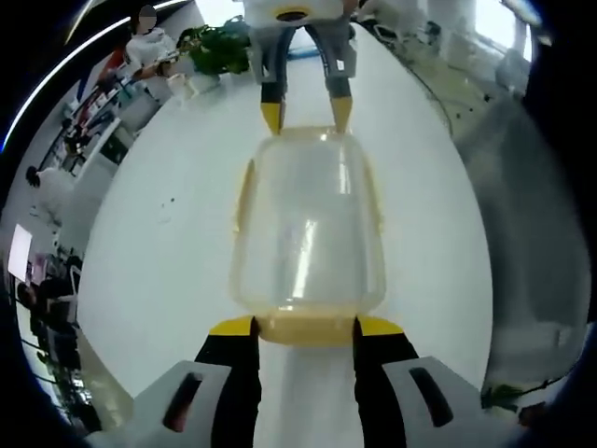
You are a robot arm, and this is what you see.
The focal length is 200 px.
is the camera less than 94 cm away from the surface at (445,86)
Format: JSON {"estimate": false}
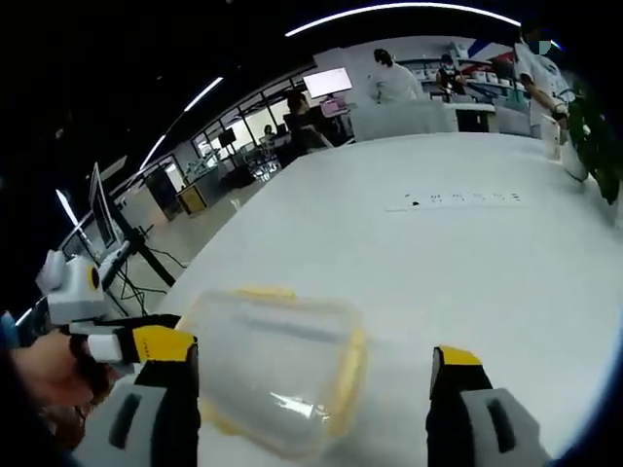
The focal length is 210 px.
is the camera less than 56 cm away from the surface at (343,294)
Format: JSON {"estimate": true}
